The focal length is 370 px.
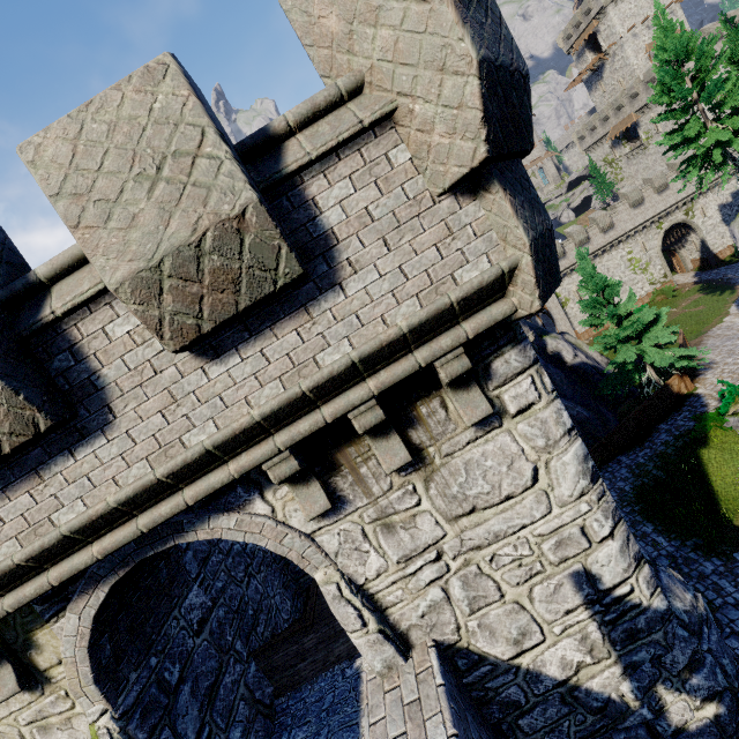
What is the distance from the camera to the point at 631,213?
132 feet

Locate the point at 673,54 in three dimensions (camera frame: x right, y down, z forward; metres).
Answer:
(17.05, -17.63, 20.70)

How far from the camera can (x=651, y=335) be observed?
842 inches

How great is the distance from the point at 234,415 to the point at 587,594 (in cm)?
458

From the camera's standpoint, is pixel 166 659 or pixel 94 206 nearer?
pixel 94 206

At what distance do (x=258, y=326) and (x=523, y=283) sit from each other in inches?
98.4

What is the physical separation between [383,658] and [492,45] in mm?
6078

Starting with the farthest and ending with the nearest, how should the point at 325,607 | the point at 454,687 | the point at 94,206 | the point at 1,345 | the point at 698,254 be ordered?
1. the point at 698,254
2. the point at 325,607
3. the point at 454,687
4. the point at 1,345
5. the point at 94,206

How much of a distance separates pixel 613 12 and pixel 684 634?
8216 cm

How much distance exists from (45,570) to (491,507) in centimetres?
473

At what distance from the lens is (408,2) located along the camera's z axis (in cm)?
278

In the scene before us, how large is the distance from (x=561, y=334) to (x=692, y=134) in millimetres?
13825

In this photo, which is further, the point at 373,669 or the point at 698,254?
the point at 698,254

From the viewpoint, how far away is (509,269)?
340 centimetres

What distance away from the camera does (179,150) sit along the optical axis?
8.96 feet

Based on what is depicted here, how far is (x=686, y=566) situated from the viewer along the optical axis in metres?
14.4

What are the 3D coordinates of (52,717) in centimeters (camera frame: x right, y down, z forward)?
(-370, 407, 432)

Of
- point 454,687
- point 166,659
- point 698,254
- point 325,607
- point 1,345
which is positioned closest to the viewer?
point 1,345

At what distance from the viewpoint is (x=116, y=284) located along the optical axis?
284cm

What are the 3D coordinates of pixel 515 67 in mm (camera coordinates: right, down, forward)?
(1303, -2694, 3297)

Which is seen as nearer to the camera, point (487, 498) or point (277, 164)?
point (277, 164)

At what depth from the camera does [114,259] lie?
9.20ft

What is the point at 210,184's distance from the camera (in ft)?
9.09
